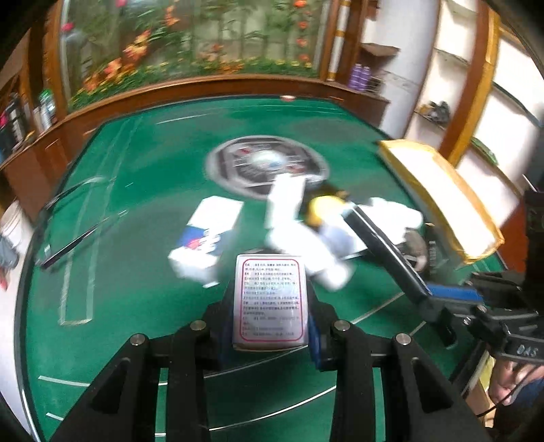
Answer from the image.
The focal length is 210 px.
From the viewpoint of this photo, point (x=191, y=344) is 6.2 cm away.
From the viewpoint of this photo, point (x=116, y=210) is 22.7 cm away.
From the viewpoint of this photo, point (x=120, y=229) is 20.9 cm away.
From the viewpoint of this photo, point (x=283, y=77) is 113.5 cm away.
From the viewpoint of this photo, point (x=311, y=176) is 31.1 cm away.
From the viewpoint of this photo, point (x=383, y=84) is 127.8 cm away.
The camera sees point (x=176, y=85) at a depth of 92.3 cm.
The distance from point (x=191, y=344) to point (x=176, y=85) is 133.6 cm.
